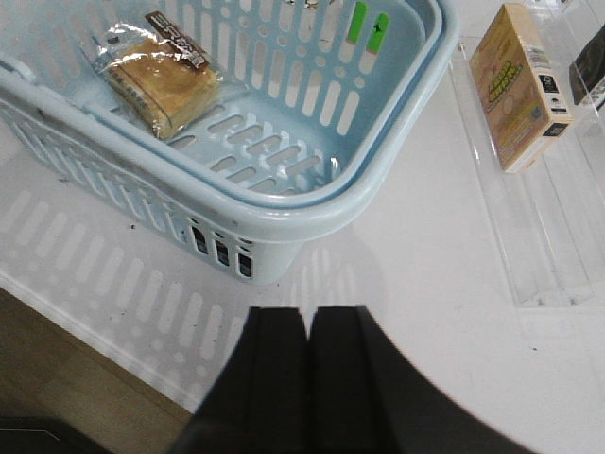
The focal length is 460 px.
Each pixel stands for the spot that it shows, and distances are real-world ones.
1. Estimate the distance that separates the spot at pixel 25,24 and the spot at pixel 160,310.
24.3 cm or so.
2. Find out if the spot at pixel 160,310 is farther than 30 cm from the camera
yep
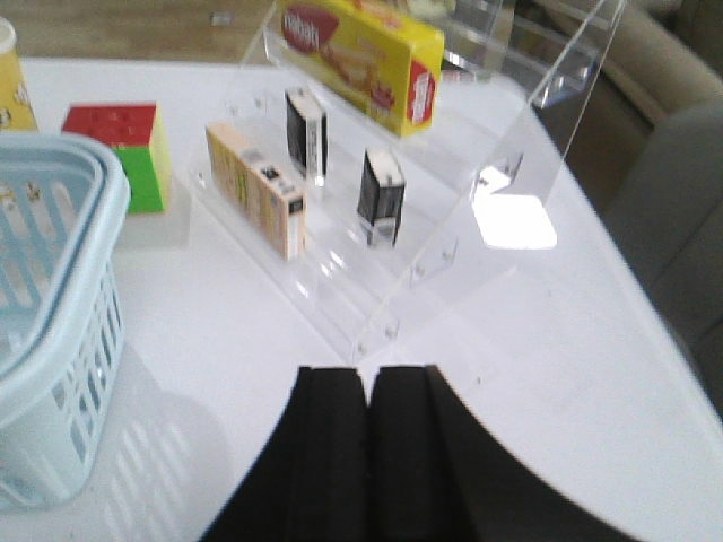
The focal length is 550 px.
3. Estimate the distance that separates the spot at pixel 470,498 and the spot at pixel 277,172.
48.5 cm or so.
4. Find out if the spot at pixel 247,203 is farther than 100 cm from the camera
nope
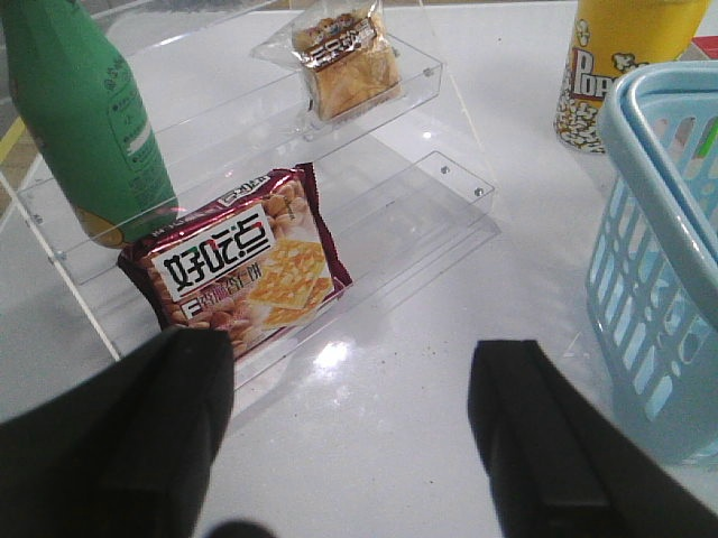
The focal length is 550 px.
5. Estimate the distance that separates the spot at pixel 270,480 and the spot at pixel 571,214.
36.1 cm or so.
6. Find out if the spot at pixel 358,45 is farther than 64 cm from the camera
nope
